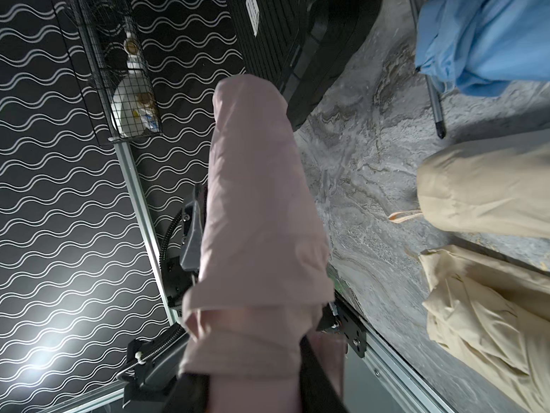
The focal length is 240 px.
Find the depth of the spot at pixel (337, 56). Report lengths in cm. Number only.
28.8
What's the camera-distance offset of the spot at pixel (5, 20) beyond the spot at pixel (498, 17)? Report lengths in cm. Number only.
29.6
between the spot at pixel (397, 360) and the spot at pixel (351, 378) which is further from camera
spot at pixel (397, 360)
How far is the spot at pixel (210, 40) from where the picture was taken? Report lengths in cm. Number only.
60.0
From this vantage point, how far off is the spot at pixel (200, 69)? Report lengths in cm. Number only.
60.5
How far is the spot at pixel (210, 40) located from the spot at pixel (498, 17)? Report lengths in cm. Number only.
61.9
